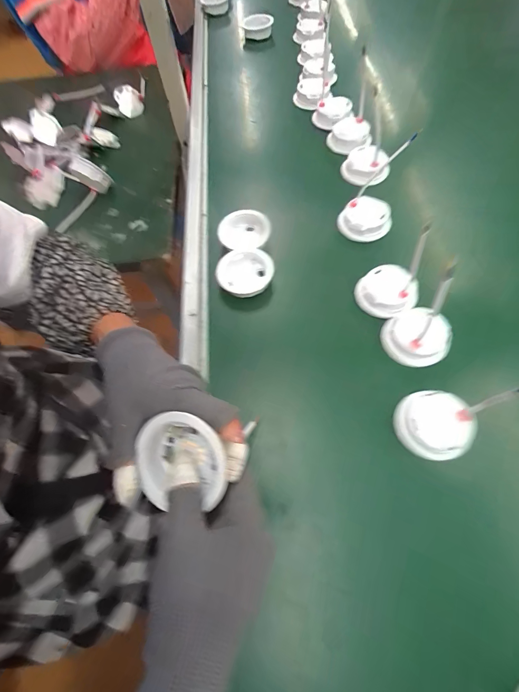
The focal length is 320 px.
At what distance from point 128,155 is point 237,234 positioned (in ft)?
1.14

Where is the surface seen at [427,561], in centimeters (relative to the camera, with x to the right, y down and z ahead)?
(27.9, 35.8, 53.4)

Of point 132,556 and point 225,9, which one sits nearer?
point 132,556

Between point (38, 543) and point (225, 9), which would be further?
point (225, 9)

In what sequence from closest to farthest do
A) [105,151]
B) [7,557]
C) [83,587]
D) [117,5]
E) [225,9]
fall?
[7,557], [83,587], [105,151], [117,5], [225,9]

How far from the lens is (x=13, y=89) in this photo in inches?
31.46

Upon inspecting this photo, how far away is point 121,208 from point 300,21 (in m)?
0.65

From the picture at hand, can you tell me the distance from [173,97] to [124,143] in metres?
0.15

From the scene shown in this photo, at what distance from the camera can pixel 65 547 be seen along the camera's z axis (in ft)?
1.11

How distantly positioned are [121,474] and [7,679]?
43.88 inches

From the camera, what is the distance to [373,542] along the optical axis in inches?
22.28

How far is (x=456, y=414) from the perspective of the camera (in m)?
0.33

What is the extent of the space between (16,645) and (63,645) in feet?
0.17

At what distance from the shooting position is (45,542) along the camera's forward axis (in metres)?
0.33

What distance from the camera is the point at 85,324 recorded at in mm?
301

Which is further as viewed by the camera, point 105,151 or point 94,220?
point 105,151

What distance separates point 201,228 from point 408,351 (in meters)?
0.35

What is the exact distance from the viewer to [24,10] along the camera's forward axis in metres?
0.68

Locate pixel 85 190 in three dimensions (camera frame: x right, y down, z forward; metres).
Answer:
(-0.317, -0.283, 0.586)

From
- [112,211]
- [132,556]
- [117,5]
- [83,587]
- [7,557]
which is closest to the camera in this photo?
[7,557]

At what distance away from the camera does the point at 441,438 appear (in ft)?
1.07

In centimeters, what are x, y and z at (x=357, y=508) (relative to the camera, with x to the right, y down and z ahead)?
(18.5, 30.5, 60.6)

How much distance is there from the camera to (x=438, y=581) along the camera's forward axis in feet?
1.69
